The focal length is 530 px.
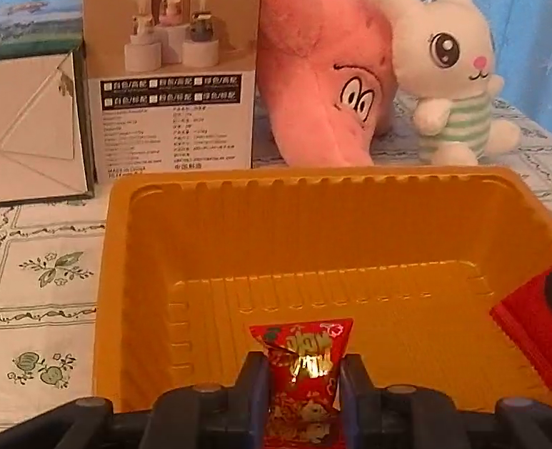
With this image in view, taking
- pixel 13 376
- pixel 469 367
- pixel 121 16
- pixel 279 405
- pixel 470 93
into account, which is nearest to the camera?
pixel 279 405

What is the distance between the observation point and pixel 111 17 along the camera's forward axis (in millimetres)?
357

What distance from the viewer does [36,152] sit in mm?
378

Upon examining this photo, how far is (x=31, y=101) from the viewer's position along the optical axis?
0.356 meters

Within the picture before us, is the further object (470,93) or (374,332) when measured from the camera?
(470,93)

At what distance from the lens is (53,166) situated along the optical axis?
38.8 centimetres

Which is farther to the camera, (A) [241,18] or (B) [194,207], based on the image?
(A) [241,18]

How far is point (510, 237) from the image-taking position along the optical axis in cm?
33.7

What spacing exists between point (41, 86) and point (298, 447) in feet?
1.062

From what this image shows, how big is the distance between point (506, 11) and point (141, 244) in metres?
0.565

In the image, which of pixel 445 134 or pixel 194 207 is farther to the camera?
pixel 445 134

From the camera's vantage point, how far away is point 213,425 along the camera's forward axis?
9.1cm

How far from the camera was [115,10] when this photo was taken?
0.355m

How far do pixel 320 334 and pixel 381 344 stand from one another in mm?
170

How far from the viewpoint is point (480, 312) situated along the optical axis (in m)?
0.331

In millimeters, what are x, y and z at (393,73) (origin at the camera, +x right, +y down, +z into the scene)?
(103, -135, 454)

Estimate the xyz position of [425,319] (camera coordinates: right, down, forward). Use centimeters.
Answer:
(9.4, 6.0, 32.3)

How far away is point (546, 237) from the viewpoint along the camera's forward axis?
30.6 centimetres

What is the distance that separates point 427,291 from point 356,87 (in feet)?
0.631

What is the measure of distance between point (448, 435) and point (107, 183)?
0.396 m

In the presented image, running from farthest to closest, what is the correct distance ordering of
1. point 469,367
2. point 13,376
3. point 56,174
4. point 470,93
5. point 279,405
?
point 470,93 → point 56,174 → point 469,367 → point 13,376 → point 279,405

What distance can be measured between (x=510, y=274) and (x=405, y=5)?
237 mm

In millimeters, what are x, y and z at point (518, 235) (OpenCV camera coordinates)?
(160, 7, 328)
